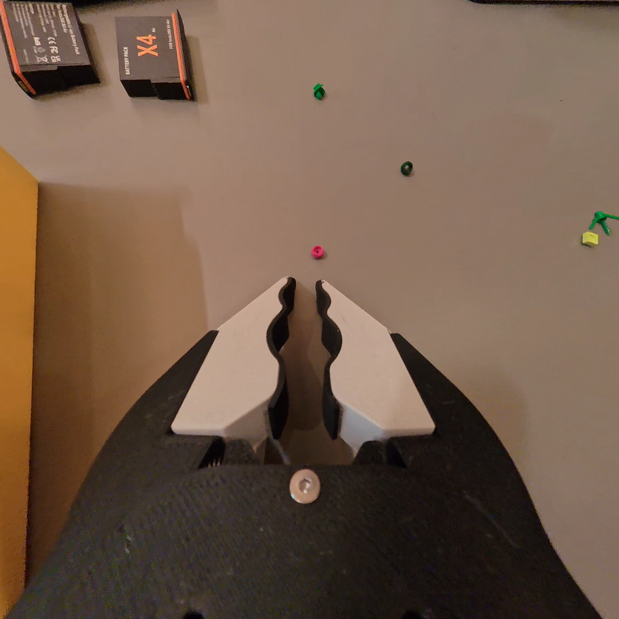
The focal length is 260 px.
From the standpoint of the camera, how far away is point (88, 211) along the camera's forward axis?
146 mm

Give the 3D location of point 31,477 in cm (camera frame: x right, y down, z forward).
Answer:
(-12.6, 7.6, 11.7)

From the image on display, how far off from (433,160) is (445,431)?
0.193m

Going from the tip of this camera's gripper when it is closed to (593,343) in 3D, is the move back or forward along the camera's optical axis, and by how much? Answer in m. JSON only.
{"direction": "forward", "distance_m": 0.020}

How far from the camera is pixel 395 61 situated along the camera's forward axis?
202 mm

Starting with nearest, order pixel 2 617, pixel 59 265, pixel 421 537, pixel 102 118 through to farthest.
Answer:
pixel 421 537 → pixel 2 617 → pixel 59 265 → pixel 102 118

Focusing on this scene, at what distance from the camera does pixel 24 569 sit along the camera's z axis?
0.357 feet

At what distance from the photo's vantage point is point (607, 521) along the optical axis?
0.492 feet

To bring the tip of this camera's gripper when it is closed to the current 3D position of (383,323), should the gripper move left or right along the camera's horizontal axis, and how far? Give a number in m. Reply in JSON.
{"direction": "right", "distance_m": 0.045}

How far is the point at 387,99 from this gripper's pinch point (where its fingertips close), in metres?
0.158

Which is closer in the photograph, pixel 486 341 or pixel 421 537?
pixel 421 537

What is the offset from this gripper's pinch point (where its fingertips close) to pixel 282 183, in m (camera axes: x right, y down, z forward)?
(-0.017, -0.066, 0.014)

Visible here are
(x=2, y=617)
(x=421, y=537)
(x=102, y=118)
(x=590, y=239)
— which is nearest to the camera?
(x=421, y=537)

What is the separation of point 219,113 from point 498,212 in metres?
0.203

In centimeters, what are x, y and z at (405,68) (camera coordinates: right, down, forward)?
(7.4, -18.7, 20.2)

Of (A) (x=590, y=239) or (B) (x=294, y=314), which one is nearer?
(B) (x=294, y=314)

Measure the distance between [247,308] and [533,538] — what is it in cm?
10.0

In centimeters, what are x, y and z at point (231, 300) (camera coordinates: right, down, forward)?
(-4.4, -0.5, 14.7)

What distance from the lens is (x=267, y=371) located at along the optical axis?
79 millimetres

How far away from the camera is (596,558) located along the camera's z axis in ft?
0.475

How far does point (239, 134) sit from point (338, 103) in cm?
7.6

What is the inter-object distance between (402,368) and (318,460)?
8.5 centimetres

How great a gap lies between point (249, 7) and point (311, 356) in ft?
0.851

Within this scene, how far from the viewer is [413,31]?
0.212 metres

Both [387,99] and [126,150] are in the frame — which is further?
[387,99]

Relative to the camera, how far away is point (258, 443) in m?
0.072

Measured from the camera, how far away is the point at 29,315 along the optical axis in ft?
0.415
